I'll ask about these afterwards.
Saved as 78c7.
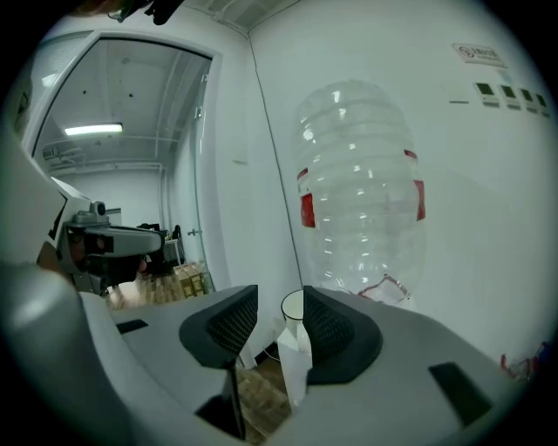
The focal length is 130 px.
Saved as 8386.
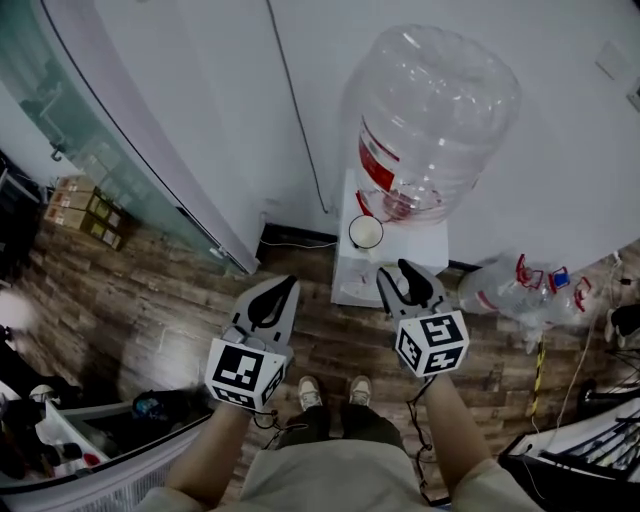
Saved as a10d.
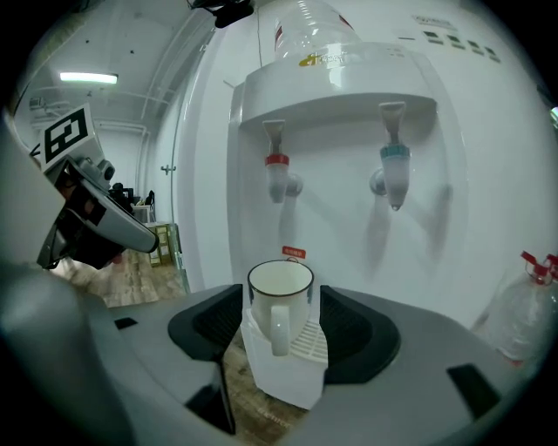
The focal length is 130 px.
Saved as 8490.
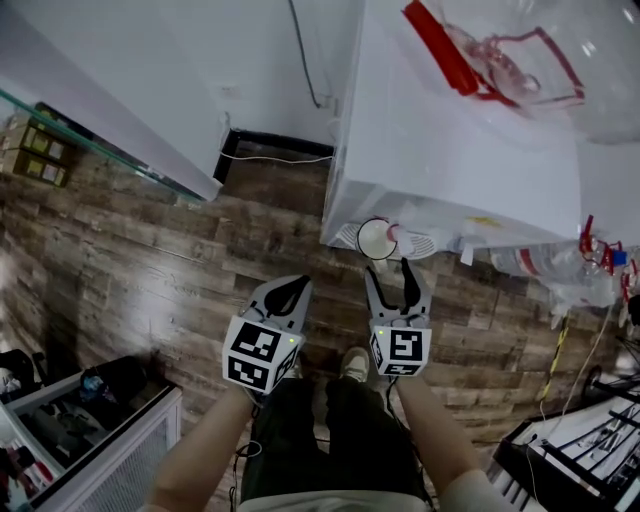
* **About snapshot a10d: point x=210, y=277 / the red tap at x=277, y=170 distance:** 72.7 cm
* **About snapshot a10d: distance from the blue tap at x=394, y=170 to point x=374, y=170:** 4.9 cm
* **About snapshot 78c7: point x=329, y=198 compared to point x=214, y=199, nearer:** Point x=329, y=198
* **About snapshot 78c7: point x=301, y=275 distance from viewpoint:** 58.1 cm
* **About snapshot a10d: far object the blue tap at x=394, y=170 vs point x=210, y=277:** Point x=210, y=277
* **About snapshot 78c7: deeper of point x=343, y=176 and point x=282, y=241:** Point x=282, y=241
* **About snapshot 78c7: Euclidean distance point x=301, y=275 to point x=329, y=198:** 49.1 cm
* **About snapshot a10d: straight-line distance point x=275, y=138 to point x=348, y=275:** 17.2 cm
